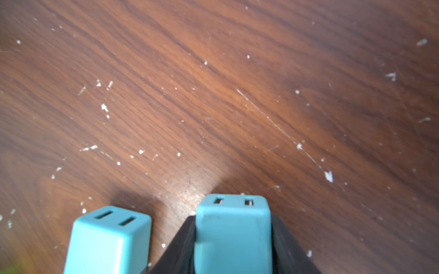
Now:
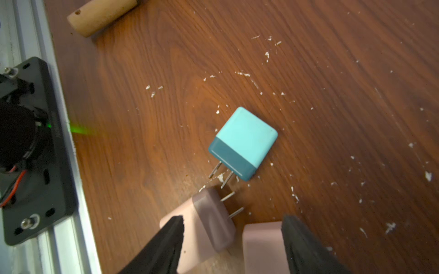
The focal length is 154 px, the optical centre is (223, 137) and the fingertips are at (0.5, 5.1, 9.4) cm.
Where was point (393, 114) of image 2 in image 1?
[268, 116]
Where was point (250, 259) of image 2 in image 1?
out of view
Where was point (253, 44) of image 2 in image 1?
[84, 101]
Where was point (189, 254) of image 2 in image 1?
out of view
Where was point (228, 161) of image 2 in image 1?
out of view
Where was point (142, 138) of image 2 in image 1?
out of view
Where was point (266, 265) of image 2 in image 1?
out of view
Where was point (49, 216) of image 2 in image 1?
out of view
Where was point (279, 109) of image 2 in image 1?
[145, 173]
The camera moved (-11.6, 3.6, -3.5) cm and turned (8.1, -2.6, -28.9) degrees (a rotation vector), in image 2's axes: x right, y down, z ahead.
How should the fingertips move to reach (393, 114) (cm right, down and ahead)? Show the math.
Match in image 1: (268, 116)
Lens distortion: small
Without the rotation = (268, 116) rotated by (-8.1, 2.6, 28.9) degrees = (275, 163)
Disparity in x = 275 − 393 = -118 px
Pixels from centre = 275 − 223 = 52 px
Depth = (focal length × move right − pixels from centre × move ahead) ÷ disparity = (154 × (-11.6) − 52 × (-3.5)) ÷ (-118) = (-1786.4 − (-182)) ÷ (-118) = -1604.4 ÷ (-118) = 13.6 cm
Right of the camera = (x − centre x) × depth ÷ focal length = (393 − 223) × 13.6 ÷ 154 = 15.0 cm
Down from the camera = (y − centre y) × depth ÷ focal length = (114 − 137) × 13.6 ÷ 154 = -2.0 cm
Offset = (right, down, depth) − fingertips = (15.0, -2.0, 13.6) − (0.5, 5.1, 9.4) = (14.5, -7.1, 4.2) cm
Would the fingertips close on that exact spot? no
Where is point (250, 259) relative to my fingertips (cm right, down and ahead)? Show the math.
Match in image 1: out of view, so can't triangulate
Depth ≈ 10.3 cm
Right of the camera ≈ 1.8 cm
Down from the camera ≈ 7.6 cm
Offset = (right, down, depth) − fingertips = (1.8, 7.6, 10.3) − (0.5, 5.1, 9.4) = (1.3, 2.5, 0.9) cm
Would the fingertips close on that exact spot? no
